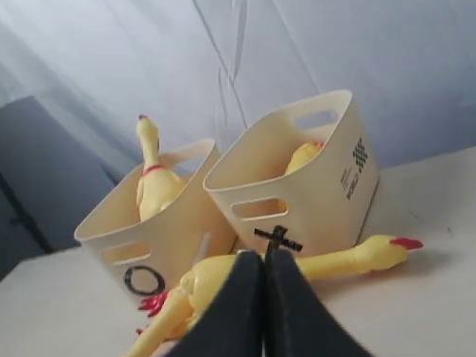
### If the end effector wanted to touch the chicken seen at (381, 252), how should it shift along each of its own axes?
Right 13.4 centimetres, down 20.6 centimetres, forward 34.6 centimetres

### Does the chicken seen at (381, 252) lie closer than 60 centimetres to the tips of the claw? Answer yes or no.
Yes

